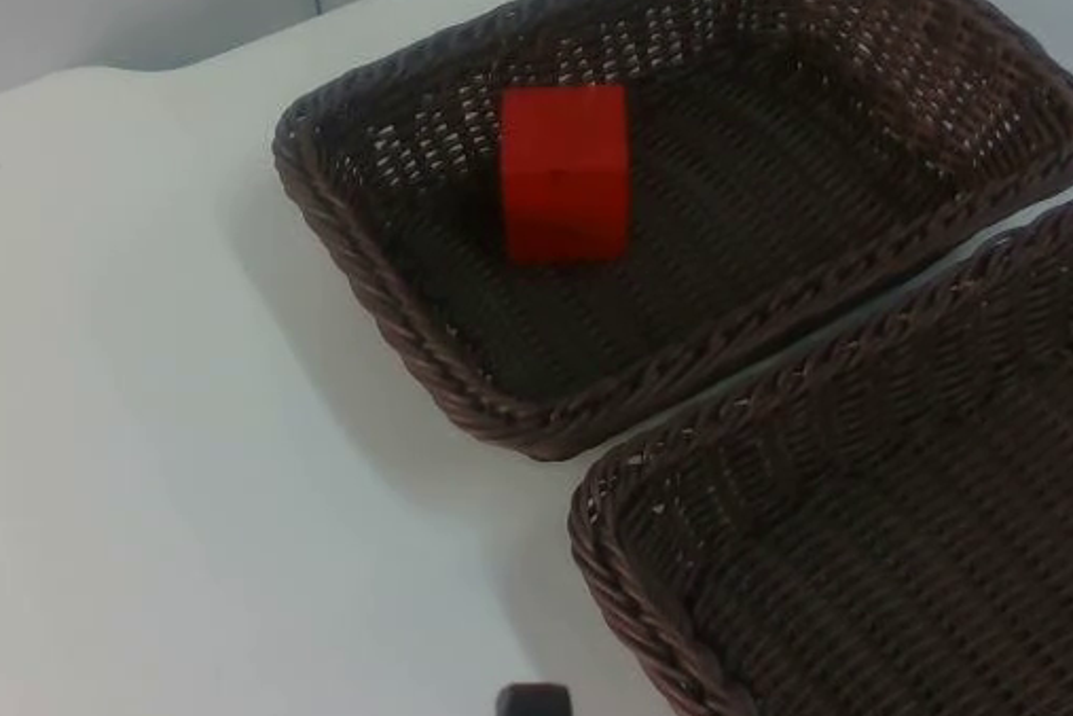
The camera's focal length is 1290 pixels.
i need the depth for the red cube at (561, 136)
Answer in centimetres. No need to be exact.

Looks like 50 cm.

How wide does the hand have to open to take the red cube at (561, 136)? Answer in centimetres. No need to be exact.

It measures about 5 cm.

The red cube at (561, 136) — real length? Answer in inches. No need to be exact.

It's 3 in long.

